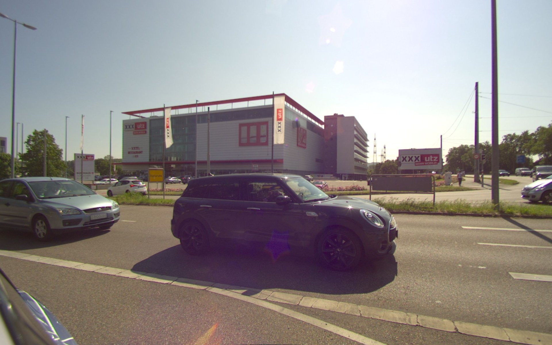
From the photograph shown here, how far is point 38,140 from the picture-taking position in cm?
4896

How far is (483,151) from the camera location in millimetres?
34676

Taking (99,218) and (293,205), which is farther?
(99,218)

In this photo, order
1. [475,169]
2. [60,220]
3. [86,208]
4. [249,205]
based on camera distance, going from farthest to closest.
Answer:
[475,169], [86,208], [60,220], [249,205]

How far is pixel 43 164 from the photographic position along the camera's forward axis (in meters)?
48.5

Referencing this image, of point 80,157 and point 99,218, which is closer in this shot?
point 99,218

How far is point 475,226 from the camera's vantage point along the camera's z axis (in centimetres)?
707

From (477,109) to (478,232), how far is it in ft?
118

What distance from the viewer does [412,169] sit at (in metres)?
60.4

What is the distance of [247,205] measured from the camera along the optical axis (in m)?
4.77

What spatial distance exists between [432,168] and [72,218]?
6444 centimetres

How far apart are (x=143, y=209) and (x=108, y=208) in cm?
606

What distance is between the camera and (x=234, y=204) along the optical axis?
485cm

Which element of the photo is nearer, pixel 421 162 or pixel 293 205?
pixel 293 205

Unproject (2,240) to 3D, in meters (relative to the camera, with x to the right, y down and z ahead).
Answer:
(-6.69, 1.66, 7.13)

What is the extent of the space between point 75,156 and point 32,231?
45.7 metres

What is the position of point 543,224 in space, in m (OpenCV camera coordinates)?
(6.76, 1.28, 7.13)

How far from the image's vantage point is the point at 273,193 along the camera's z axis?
197 inches

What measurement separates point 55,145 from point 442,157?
7367 cm

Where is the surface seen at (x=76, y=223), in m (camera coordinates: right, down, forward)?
(-4.50, 1.17, 6.61)

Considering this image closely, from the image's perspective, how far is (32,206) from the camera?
6808 mm

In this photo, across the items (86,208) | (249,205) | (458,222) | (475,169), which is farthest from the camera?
(475,169)

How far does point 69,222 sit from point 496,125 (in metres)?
12.2
